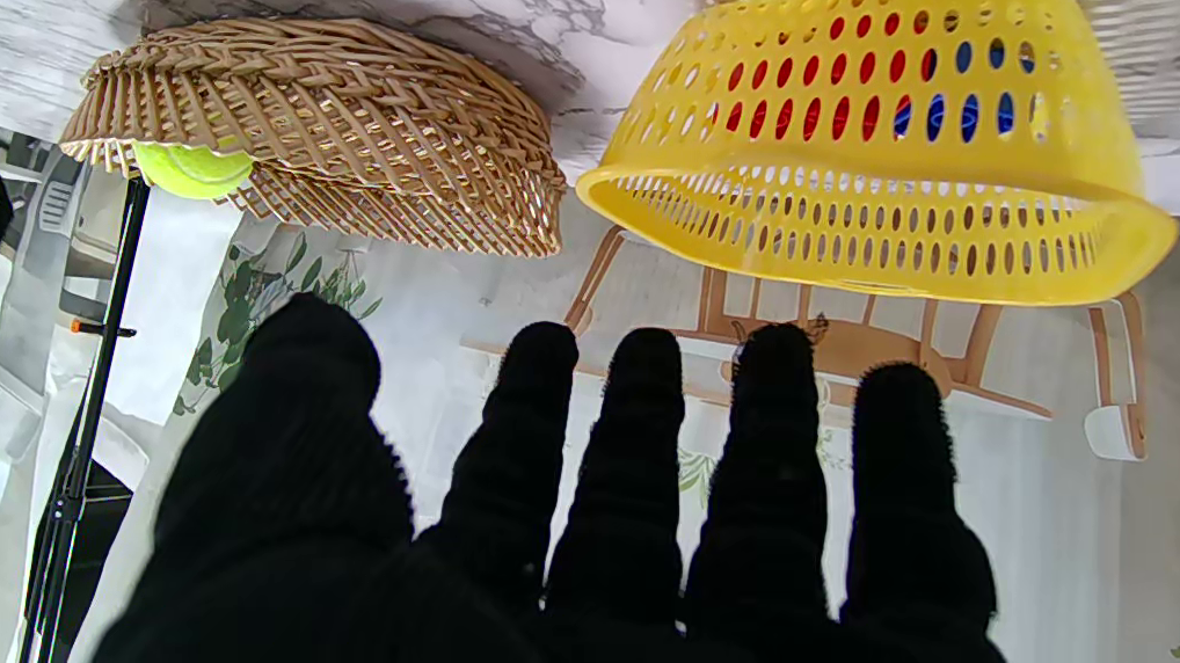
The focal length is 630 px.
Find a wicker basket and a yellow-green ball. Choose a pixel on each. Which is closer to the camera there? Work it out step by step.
Wicker basket: pixel (394, 139), depth ≈ 26.0 cm
Yellow-green ball: pixel (194, 172), depth ≈ 36.1 cm
Compare the depths: 26.0 < 36.1
Answer: wicker basket
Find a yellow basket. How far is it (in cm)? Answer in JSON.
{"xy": [873, 143], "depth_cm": 14.7}
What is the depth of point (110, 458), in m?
1.182
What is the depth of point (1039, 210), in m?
0.244
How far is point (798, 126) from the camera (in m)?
0.157
